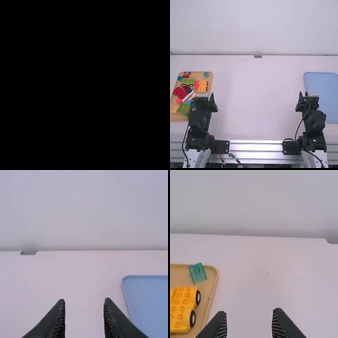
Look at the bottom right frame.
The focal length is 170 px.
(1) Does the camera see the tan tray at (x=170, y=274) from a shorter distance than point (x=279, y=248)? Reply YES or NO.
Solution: YES
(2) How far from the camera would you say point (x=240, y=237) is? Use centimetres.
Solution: Somewhere near 55.4 cm.
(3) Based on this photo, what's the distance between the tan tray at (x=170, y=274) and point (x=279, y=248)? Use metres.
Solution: Around 0.302 m.
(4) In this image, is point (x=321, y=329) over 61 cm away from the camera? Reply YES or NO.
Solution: NO
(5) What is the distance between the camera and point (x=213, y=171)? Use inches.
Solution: 18.9 in or so.
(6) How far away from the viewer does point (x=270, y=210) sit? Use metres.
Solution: 0.547 m.
